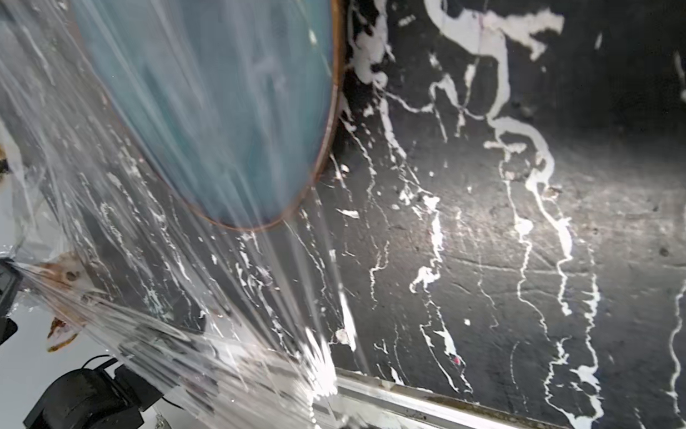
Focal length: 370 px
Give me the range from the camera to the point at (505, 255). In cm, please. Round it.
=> It's about 16cm away.
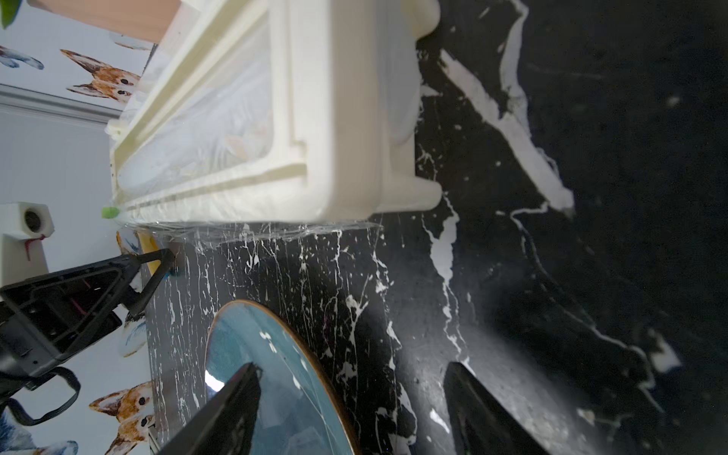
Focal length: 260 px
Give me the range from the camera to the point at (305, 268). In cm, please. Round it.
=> It's about 19cm away.
